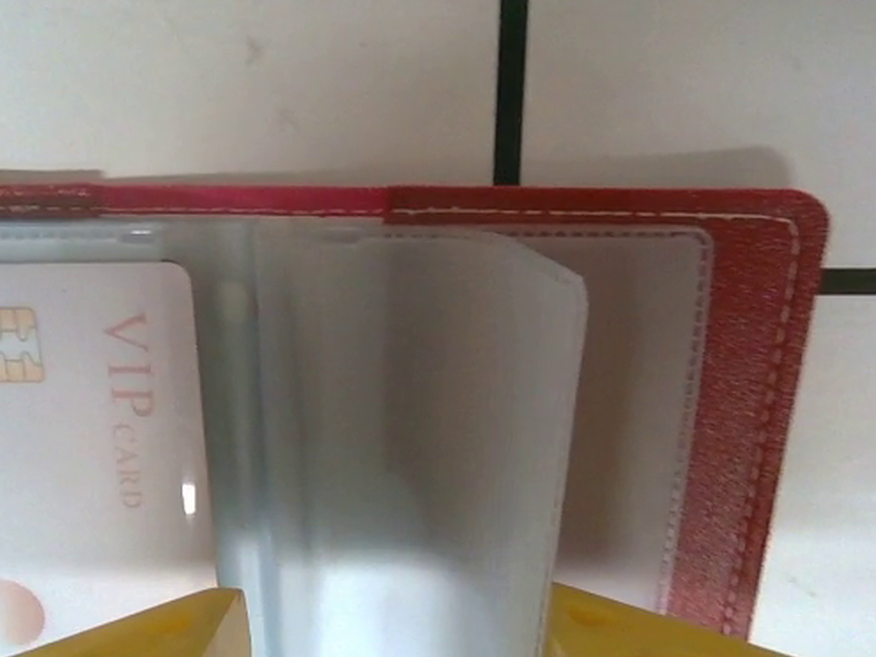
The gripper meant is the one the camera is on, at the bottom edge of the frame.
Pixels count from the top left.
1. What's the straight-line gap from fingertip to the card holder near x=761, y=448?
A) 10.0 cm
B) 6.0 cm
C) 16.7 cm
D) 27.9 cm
B)
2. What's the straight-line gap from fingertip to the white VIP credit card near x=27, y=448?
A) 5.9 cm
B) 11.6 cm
A)
